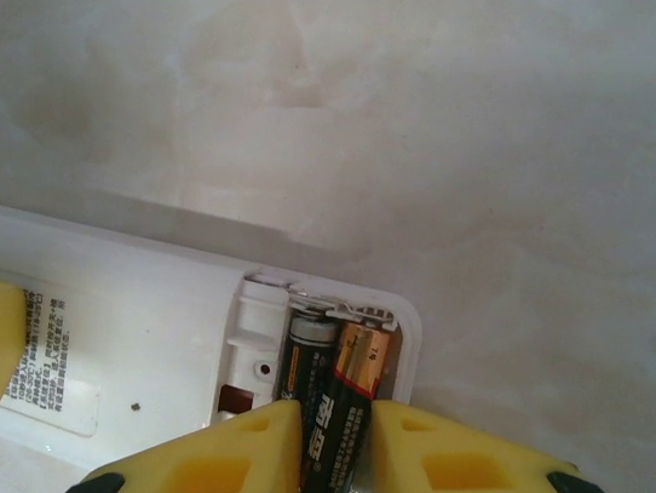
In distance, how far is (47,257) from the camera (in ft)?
0.344

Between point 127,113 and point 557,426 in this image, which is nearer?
point 557,426

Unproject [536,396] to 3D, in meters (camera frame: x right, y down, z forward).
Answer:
(0.041, 0.030, 0.093)

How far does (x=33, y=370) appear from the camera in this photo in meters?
0.107

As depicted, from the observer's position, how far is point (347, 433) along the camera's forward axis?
92mm

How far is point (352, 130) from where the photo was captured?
0.102 meters

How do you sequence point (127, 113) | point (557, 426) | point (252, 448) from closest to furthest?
point (252, 448), point (557, 426), point (127, 113)

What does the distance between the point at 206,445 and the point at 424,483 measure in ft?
0.108

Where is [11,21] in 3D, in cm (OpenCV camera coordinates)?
(-8.5, -6.1, 12.8)

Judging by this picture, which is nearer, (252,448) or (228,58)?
(252,448)

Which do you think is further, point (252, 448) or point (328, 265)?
point (328, 265)

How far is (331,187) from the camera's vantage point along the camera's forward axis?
0.341 ft

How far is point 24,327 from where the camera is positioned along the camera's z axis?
10.6 cm

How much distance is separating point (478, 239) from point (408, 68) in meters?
0.038

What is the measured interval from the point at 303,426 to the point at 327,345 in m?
0.017

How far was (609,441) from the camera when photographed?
3.54 inches

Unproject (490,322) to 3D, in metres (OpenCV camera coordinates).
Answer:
(0.033, 0.015, 0.095)

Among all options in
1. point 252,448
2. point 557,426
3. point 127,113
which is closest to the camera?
point 252,448

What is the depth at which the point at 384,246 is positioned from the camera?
0.331ft

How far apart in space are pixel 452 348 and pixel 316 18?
76 mm

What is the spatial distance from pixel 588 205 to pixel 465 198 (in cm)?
2.3

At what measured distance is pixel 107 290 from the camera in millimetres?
101

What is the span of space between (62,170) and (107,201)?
0.054 ft
